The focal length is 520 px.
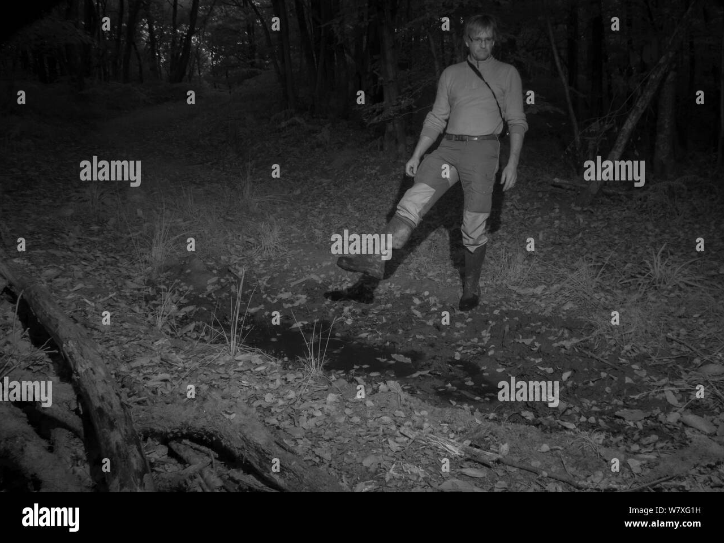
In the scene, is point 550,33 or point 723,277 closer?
point 723,277

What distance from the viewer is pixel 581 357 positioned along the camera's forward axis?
4.69 meters

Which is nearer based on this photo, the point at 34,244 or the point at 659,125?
the point at 34,244

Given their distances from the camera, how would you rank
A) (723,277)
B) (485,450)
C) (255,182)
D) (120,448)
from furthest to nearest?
(255,182) → (723,277) → (485,450) → (120,448)

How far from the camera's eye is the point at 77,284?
227 inches

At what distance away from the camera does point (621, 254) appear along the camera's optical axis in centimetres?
646

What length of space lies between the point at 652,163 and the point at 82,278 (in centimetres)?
952

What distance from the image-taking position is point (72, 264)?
20.6 ft

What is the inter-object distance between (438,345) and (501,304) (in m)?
1.09

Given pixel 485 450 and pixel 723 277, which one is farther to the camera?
pixel 723 277

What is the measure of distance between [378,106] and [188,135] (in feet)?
24.0

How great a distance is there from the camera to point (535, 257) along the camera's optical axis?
6741mm

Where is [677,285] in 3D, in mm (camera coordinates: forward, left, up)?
(5617, -3404, -150)

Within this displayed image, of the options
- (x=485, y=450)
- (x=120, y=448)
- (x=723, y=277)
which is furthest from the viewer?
(x=723, y=277)

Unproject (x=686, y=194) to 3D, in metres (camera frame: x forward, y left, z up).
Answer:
(8.08, -5.04, 1.19)

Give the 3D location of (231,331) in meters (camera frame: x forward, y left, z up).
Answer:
(4.88, 1.22, -0.56)

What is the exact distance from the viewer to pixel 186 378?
4217 millimetres

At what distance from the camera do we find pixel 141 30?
117ft

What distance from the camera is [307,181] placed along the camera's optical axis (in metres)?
10.5

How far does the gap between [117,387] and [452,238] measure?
4.97 metres

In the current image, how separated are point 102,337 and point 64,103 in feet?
46.2

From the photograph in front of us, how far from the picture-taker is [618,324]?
198 inches

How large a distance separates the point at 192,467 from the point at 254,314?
2.84 metres
